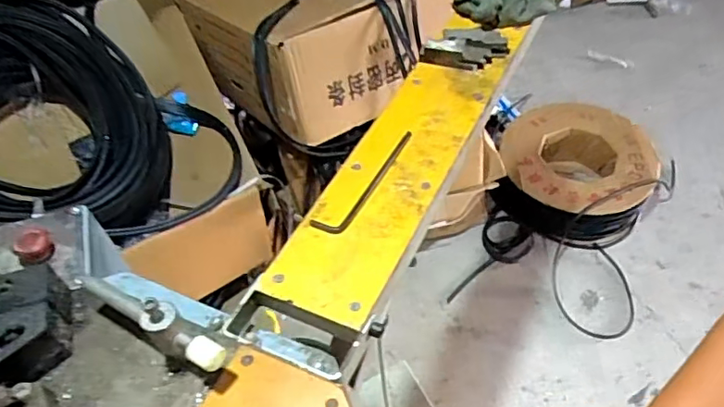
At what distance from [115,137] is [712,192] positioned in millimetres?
1735

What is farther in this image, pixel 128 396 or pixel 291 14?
pixel 291 14

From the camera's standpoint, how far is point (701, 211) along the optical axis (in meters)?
1.70

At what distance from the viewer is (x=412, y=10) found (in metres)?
1.34

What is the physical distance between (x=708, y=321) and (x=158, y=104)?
1543 mm

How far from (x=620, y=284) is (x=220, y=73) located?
1.24 m

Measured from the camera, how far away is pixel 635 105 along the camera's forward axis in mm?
1913

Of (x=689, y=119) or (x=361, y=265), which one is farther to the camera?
(x=689, y=119)

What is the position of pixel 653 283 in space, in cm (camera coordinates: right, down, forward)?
(84.6, 23.2, 155.1)

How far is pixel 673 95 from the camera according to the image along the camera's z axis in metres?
2.01

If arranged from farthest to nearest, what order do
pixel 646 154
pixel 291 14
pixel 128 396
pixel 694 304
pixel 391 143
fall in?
1. pixel 646 154
2. pixel 694 304
3. pixel 291 14
4. pixel 391 143
5. pixel 128 396

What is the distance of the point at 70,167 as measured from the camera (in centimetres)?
152.0

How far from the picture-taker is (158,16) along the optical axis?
1677 mm

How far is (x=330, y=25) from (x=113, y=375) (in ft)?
2.88

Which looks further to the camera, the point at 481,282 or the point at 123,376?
the point at 481,282

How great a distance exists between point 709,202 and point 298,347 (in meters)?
1.65

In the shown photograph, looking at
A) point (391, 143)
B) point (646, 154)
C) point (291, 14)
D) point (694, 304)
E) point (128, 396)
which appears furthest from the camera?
point (646, 154)

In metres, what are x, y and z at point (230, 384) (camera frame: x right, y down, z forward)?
(-0.115, 0.161, 0.511)

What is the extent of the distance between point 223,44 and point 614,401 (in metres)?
1.29

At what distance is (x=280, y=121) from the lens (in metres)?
1.29

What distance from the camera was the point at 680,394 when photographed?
1.300 feet

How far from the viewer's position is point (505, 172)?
1.61 meters

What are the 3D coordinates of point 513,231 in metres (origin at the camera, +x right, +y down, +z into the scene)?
(0.472, 0.088, 1.712)
